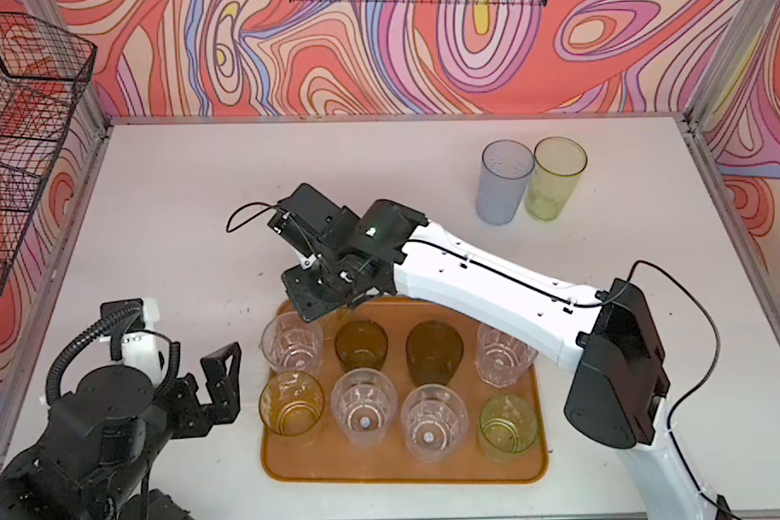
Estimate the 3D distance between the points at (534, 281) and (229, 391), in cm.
30.8
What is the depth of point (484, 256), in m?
0.568
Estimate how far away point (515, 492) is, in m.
0.814
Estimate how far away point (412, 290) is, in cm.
58.9
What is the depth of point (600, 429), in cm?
54.3
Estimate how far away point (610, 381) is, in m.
0.483
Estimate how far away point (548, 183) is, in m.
0.973
